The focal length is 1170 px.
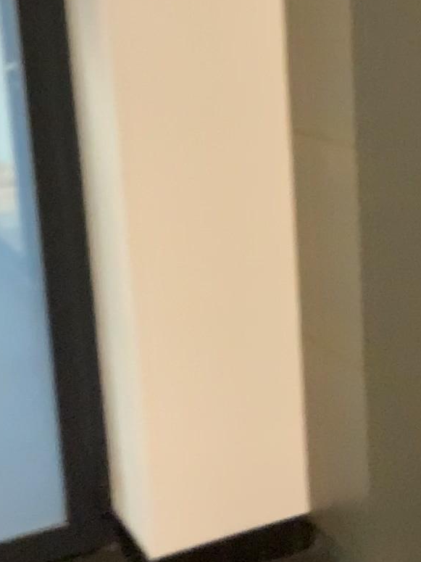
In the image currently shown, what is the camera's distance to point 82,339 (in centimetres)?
293

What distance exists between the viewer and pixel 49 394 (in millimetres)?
2946

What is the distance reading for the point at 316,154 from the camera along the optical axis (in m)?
2.75

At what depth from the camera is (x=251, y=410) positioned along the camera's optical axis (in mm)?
2901

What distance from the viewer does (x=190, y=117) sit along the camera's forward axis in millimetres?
2635

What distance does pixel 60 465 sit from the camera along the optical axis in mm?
3018

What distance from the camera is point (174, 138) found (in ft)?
8.63

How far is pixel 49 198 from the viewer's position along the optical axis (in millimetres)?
2851

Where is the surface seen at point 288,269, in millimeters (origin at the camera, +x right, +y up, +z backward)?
(189, 30, -2834)

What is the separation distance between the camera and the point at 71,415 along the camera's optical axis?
2993 millimetres
